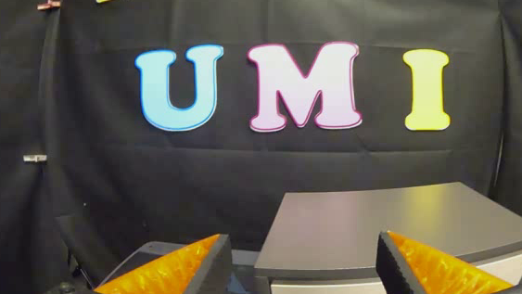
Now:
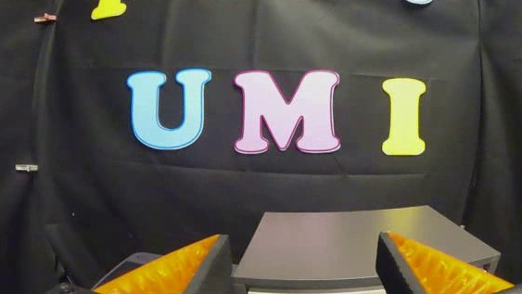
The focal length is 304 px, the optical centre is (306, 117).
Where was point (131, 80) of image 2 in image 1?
[139, 60]
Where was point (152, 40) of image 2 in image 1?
[160, 19]
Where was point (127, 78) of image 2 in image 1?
[135, 58]
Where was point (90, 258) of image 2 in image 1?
[104, 250]
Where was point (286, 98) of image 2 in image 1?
[304, 72]
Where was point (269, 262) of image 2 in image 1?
[289, 249]
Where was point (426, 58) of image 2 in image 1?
[447, 30]
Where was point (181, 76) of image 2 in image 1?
[191, 53]
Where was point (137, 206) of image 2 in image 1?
[150, 192]
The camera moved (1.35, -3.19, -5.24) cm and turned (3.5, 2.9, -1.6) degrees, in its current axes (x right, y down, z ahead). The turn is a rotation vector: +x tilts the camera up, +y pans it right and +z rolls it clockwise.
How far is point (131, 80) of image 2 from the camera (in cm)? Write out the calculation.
In image 1: (139, 60)
Lens distortion: too large to triangulate
Estimated depth ≈ 98.9 cm
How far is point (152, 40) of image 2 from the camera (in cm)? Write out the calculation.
In image 1: (160, 19)
Lens distortion: too large to triangulate
Estimated depth ≈ 100.8 cm
